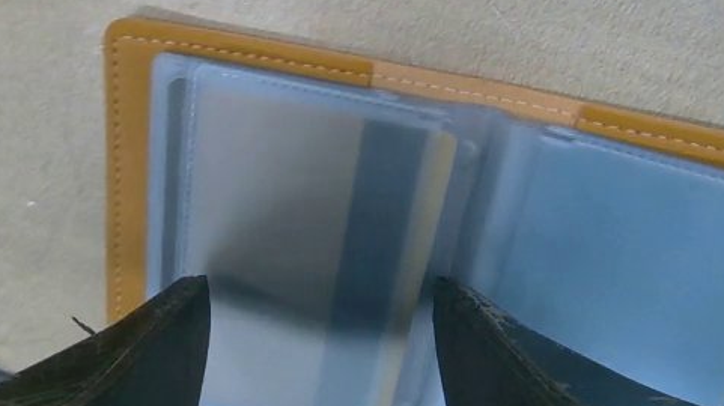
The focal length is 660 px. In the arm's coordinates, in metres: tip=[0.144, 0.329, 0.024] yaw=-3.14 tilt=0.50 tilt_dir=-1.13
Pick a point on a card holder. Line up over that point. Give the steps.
Card holder: at (340, 191)
Spot straight below the gripper: (324, 289)
Gap right in the image ≈ 0.003 m
Gap up in the image ≈ 0.025 m
Image right, in the arm's axes = (cos(yaw), sin(yaw)) = (cos(-3.14), sin(-3.14)) = (-1.000, -0.002)
Image up, in the arm's axes = (-sin(yaw), cos(yaw)) = (0.002, -1.000)
Move = gap right × image right + gap up × image up = 0.003 × (-1.000, -0.002) + 0.025 × (0.002, -1.000) = (-0.003, -0.025) m
Target = tip + move = (0.144, 0.329) + (-0.003, -0.025) = (0.141, 0.304) m
Distance to move = √((-0.003)² + (-0.025)²) = 0.025 m
Lined up before the move (within 0.02 m)? 0.025 ≥ 0.02, so no
